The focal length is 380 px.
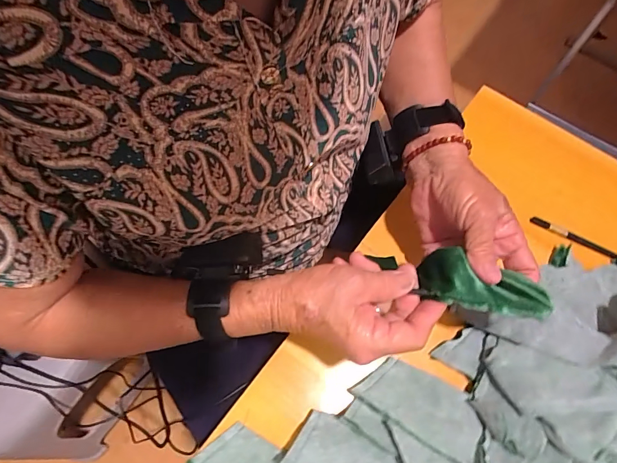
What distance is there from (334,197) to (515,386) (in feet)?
0.776

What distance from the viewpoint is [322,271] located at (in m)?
0.300

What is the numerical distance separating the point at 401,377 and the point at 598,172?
350 millimetres

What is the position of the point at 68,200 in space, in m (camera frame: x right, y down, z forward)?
(-0.156, -0.020, 0.246)

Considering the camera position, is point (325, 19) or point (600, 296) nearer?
point (325, 19)

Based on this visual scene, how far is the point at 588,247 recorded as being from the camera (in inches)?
16.92

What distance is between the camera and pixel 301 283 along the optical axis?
0.976 ft

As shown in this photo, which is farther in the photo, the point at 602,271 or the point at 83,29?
the point at 602,271

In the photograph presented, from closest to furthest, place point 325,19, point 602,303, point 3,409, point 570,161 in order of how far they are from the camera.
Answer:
point 325,19, point 602,303, point 570,161, point 3,409

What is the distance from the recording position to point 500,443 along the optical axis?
32.3 cm

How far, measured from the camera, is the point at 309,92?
0.918 ft

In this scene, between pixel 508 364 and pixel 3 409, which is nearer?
pixel 508 364

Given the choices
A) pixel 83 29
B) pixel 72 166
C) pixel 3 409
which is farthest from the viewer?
pixel 3 409

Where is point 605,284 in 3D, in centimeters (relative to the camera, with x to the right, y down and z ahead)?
(32.6, 5.8, 41.5)

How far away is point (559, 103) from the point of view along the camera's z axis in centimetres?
158.4

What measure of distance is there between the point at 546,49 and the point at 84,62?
150.6cm

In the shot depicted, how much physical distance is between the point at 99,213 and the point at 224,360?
10.65 inches

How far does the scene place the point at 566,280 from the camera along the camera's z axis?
16.07 inches

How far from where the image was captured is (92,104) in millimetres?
202

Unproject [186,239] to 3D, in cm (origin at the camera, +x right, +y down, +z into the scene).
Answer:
(-10.1, 0.6, 31.2)

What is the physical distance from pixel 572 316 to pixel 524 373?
9.3 cm

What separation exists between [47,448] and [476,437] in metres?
0.664

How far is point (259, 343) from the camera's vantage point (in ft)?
1.484
